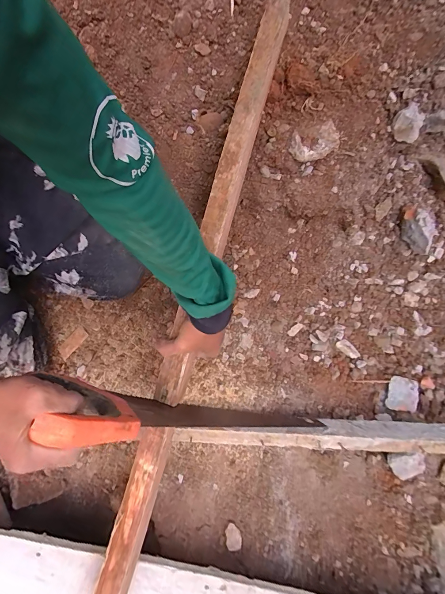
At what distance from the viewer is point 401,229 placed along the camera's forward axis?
0.682 meters

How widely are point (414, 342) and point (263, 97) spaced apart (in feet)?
1.996

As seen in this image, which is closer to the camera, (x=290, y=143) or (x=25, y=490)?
(x=290, y=143)

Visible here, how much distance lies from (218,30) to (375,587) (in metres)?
1.046

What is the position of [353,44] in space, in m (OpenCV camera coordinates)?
(0.232, -0.454, 0.516)

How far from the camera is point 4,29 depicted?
0.125m

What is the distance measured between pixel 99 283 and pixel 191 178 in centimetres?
26.6

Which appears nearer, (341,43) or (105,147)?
(105,147)

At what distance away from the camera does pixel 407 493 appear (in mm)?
770

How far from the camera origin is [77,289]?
48.9 cm

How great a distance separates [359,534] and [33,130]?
2.833ft

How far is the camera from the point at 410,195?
2.122 feet

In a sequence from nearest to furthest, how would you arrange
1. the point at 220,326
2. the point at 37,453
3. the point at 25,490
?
1. the point at 37,453
2. the point at 220,326
3. the point at 25,490

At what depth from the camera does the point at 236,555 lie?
668 mm

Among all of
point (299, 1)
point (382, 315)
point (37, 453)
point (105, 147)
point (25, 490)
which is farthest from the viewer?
point (382, 315)

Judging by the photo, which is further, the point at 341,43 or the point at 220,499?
the point at 220,499

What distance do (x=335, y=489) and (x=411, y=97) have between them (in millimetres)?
753

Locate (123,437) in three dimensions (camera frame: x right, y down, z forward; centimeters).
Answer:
(-11.4, 14.6, 36.5)

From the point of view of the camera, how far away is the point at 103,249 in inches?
18.25

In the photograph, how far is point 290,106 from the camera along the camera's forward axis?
52.6 cm

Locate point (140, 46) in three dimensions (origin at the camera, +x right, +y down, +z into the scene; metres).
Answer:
(-0.149, -0.460, 0.470)

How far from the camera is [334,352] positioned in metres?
0.747

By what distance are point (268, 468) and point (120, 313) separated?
413 mm
